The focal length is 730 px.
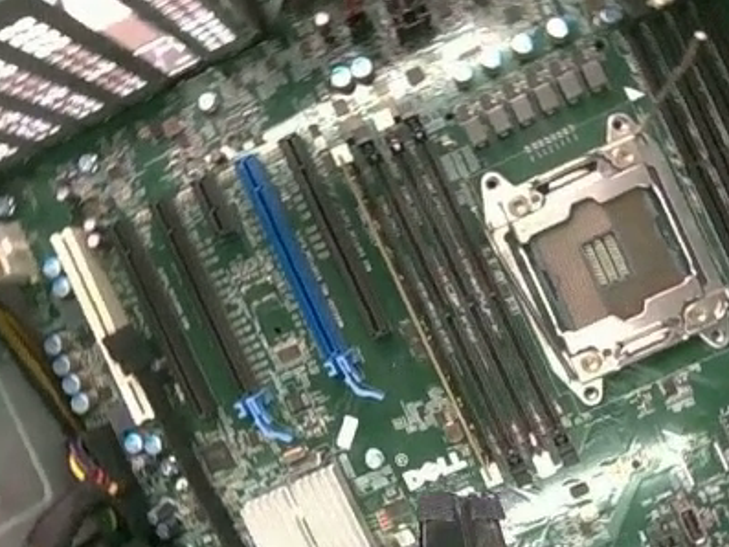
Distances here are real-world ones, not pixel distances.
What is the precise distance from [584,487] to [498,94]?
16.5 centimetres

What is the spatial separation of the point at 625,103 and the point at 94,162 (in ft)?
0.734

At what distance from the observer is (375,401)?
30.3 centimetres

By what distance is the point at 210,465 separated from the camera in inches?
12.37

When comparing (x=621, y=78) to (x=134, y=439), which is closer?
(x=621, y=78)

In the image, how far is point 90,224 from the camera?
0.307 meters

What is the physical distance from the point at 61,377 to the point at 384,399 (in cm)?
14.0

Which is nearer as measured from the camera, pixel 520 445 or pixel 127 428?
pixel 520 445

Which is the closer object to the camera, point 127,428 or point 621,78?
point 621,78

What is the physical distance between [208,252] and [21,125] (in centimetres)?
8.6

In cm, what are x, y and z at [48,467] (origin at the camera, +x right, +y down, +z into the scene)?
(-12.8, 7.9, 30.0)

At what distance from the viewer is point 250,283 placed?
0.310 metres

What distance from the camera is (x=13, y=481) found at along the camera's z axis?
0.280m

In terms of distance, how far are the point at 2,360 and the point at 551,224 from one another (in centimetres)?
23.0

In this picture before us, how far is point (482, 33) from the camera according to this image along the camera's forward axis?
0.293 m

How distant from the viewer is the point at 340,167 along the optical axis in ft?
0.981

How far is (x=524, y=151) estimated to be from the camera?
0.292 meters

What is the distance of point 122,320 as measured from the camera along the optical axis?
12.26 inches

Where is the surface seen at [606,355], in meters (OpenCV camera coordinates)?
(0.098, 0.033, 0.286)

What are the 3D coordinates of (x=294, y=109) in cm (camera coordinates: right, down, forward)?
(-2.9, -6.9, 30.6)

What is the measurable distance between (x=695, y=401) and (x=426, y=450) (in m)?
0.112
